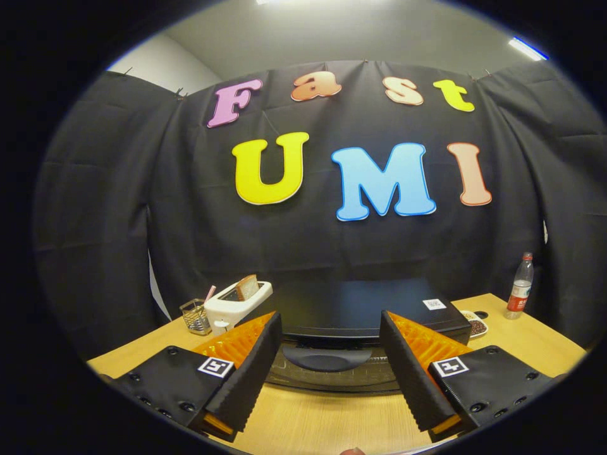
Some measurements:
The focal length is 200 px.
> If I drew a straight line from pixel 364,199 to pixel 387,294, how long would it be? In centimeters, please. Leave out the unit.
40.5
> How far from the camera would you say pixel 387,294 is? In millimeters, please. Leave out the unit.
332
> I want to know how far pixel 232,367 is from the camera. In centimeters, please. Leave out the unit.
6.5
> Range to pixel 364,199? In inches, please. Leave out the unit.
25.5
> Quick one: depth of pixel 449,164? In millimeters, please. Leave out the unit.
577
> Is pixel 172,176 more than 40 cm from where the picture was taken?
yes
